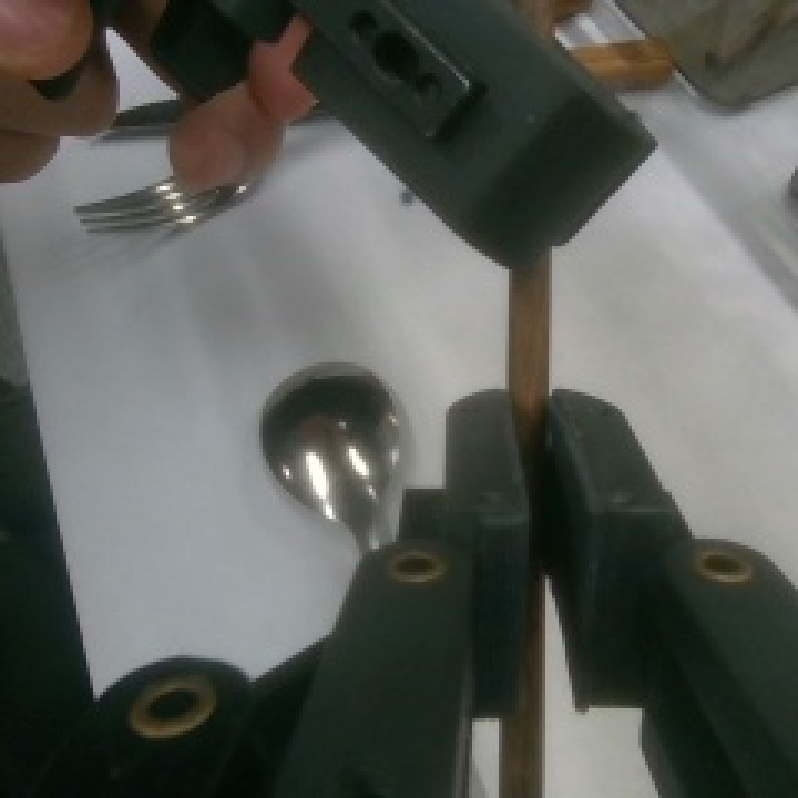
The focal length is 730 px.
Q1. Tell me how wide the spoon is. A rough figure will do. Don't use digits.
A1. Four centimetres.

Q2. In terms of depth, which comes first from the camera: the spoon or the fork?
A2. The spoon.

